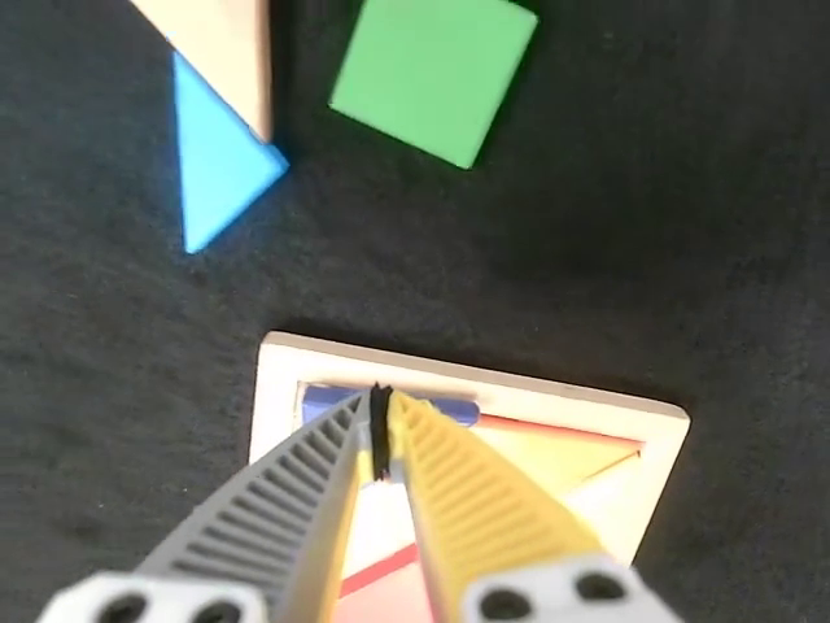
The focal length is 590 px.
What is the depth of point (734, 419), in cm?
16.2
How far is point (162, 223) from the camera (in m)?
0.14
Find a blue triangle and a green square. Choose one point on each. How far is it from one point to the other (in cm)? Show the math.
Blue triangle: pixel (226, 168), depth ≈ 12.8 cm
Green square: pixel (428, 70), depth ≈ 12.0 cm
Difference across the image ≈ 4.7 cm
Depth difference = 12.8 - 12.0 = 0.8 cm
Distance = √(difference across the image² + depth difference²) = √(4.7² + 0.8²) = 4.8 cm
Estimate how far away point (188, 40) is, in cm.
11.5
